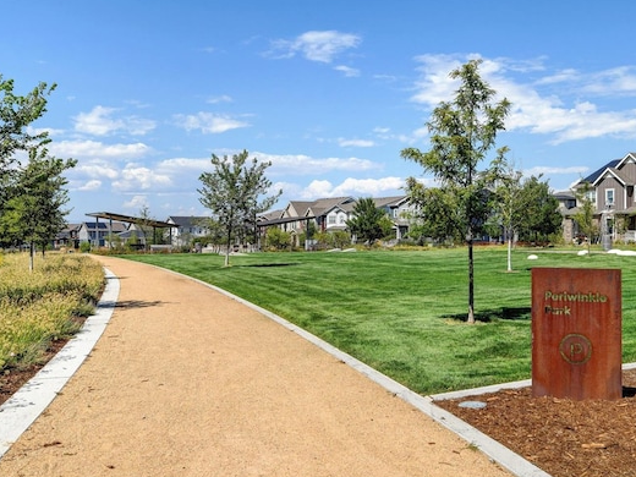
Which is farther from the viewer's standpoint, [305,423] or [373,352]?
[373,352]

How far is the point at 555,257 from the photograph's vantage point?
35.0 meters

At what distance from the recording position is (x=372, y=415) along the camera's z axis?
6796mm

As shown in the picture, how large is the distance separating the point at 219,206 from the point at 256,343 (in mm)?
23299

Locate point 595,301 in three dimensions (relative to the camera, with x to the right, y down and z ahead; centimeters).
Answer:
(320, 73, 686)

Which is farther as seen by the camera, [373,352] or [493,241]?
[493,241]

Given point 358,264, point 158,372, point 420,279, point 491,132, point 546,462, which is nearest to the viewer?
point 546,462

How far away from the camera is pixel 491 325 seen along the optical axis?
40.3ft

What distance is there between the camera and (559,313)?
7.06 meters

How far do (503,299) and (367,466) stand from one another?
41.7 feet

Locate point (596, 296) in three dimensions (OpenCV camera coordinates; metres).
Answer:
(3.22, 0.67, 6.86)

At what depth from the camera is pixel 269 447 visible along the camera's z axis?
5860 millimetres

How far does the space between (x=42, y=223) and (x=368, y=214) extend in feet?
141

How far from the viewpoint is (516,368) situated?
8.72 m

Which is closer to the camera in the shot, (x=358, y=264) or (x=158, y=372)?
(x=158, y=372)

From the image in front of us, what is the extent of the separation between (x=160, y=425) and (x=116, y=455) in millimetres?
904

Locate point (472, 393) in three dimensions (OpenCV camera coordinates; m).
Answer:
(1.92, 1.92, 7.41)

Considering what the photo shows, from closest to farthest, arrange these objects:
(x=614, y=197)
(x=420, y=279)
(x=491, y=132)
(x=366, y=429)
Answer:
(x=366, y=429), (x=491, y=132), (x=420, y=279), (x=614, y=197)

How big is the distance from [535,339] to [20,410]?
243 inches

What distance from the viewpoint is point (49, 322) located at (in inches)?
469

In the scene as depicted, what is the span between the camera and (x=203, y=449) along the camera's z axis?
19.1 ft

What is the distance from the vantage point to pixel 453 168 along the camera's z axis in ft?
40.0

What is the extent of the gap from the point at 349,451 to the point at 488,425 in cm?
161
